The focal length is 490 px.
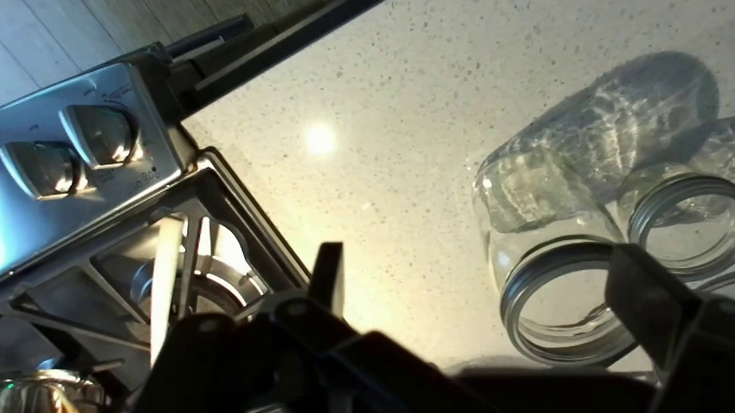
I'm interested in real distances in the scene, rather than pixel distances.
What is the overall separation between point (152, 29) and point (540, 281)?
1.337 m

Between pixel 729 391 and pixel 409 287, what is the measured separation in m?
0.415

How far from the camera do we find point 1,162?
0.460 metres

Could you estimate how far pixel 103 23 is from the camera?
4.335 feet

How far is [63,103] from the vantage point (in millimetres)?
433

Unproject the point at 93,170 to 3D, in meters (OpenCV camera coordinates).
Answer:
(-0.239, -0.032, 0.437)

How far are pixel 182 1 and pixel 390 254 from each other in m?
1.103

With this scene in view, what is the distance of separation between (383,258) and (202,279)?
0.647 ft

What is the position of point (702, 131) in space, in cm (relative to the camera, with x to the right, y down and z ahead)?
(27.6, -6.2, 39.8)

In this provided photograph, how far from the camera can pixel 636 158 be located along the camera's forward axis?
0.412m

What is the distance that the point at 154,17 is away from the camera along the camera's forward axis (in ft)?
4.283

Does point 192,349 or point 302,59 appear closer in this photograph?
point 192,349

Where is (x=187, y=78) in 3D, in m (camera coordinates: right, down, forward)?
(-0.173, -0.123, 0.479)

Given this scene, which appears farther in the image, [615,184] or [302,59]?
[615,184]

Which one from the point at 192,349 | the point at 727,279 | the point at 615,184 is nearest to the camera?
the point at 192,349

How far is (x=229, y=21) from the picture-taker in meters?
0.837

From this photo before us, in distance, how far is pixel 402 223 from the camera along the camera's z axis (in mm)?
460

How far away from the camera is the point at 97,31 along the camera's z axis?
4.370 feet

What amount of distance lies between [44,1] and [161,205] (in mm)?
1219

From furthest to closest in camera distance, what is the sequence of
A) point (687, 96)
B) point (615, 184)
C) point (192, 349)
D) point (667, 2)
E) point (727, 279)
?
point (727, 279)
point (615, 184)
point (687, 96)
point (667, 2)
point (192, 349)

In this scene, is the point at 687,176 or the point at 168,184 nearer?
the point at 687,176

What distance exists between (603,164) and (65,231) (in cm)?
48.3

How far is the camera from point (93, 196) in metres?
0.442
